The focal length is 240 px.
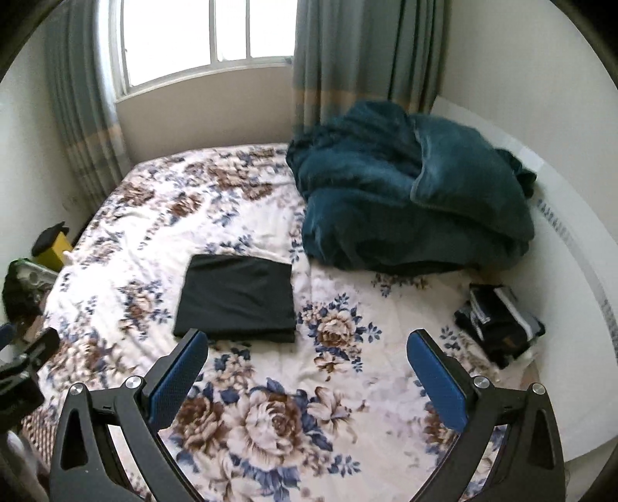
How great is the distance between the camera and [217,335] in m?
0.508

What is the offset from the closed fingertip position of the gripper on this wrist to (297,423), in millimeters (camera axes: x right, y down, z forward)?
(-17, 299, 280)

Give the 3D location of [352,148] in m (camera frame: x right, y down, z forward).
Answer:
(0.148, -0.356, 0.684)

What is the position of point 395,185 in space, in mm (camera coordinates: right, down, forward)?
(227, -193, 552)

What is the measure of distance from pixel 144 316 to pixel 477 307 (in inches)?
36.25

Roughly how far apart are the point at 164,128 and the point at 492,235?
6.127ft

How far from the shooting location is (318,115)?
121.7 cm

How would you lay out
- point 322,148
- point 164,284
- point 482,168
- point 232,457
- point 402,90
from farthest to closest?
1. point 402,90
2. point 322,148
3. point 164,284
4. point 482,168
5. point 232,457

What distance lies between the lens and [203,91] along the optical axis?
3.619ft

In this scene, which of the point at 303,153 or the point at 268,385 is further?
the point at 303,153

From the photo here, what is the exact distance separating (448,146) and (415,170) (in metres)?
0.132

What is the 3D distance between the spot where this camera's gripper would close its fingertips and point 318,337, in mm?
438

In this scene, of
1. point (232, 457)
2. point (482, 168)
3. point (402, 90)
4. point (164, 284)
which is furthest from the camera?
point (402, 90)

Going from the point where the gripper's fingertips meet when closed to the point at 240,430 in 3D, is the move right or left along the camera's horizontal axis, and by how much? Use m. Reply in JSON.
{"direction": "left", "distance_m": 0.136}

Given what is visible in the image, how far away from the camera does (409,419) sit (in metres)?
0.404

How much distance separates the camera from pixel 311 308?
0.593 meters

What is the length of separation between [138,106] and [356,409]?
6.523 ft

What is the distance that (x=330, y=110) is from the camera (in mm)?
1190

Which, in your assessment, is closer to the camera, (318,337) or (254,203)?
(318,337)

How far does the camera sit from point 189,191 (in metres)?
0.907

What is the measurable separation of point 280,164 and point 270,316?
2.475 feet

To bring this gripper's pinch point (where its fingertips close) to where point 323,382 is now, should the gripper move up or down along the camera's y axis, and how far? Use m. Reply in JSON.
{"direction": "down", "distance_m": 0.229}

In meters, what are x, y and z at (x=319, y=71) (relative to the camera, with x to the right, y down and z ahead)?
(0.075, -1.058, 1.011)

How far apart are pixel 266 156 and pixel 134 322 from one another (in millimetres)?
932

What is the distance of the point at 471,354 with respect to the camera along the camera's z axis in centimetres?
48.7

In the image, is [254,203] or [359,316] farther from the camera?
[254,203]

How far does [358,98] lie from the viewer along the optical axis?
112.9 cm
